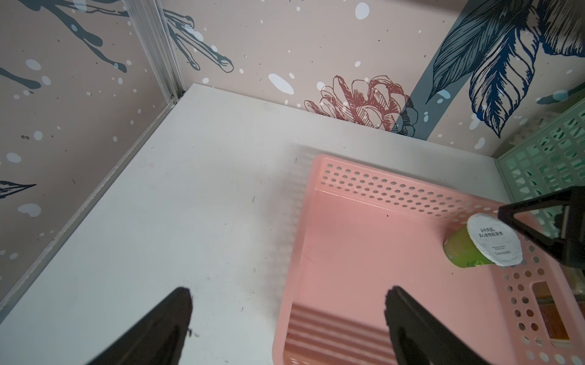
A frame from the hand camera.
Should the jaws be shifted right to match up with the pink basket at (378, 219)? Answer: yes
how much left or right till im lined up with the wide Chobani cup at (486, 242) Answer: right: 27.4 centimetres
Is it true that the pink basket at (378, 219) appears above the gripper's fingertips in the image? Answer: yes
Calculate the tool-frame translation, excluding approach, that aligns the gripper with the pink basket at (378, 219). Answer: right: 15.8 centimetres and down: 13.6 centimetres
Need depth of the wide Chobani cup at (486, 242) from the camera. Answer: 28.5 centimetres
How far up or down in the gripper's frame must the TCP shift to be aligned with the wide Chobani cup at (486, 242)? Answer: down: 11.5 centimetres
